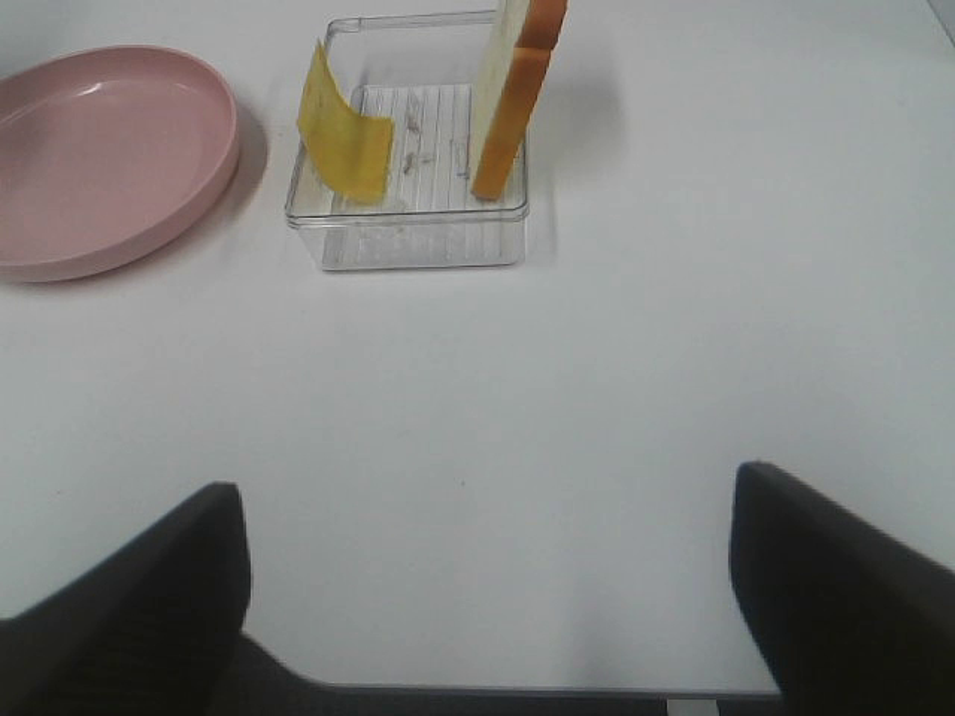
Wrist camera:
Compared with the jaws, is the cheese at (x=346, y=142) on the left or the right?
Left.

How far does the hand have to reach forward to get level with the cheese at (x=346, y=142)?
39.8cm.

